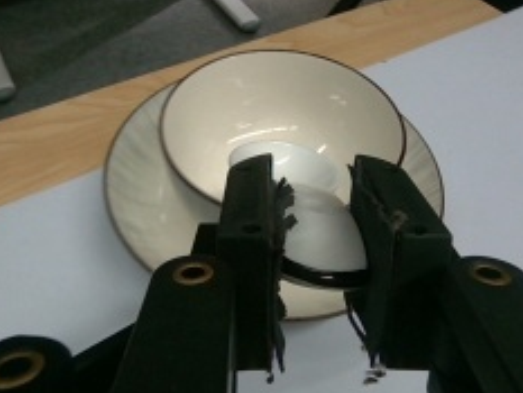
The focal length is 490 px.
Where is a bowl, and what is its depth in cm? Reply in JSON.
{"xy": [261, 97], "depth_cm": 26.6}
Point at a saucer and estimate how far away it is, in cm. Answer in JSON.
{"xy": [156, 205], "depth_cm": 25.9}
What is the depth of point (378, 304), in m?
0.086
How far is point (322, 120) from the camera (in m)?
0.267
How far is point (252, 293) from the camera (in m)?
0.079
